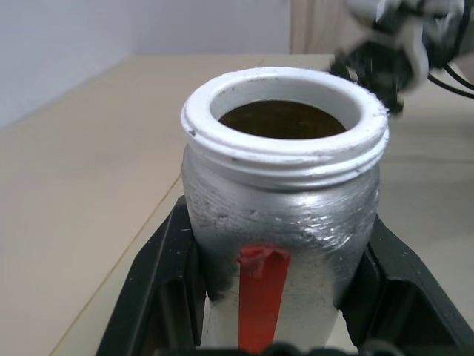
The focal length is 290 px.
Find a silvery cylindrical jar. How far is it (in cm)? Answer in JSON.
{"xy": [301, 196], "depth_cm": 5.2}
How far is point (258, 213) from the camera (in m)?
0.054
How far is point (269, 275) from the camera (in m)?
0.059
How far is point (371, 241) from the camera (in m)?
0.067
